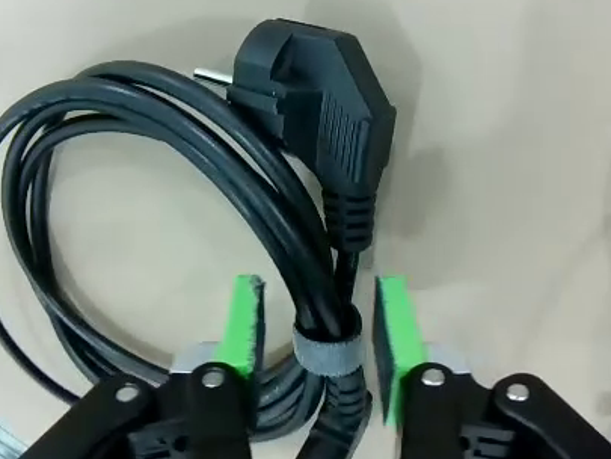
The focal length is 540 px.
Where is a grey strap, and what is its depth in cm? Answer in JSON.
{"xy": [323, 354], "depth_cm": 14.5}
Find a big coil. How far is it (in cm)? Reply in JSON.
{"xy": [251, 180], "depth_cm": 13.9}
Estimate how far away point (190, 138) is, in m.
0.140
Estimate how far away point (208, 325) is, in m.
0.197
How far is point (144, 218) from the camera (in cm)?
19.2
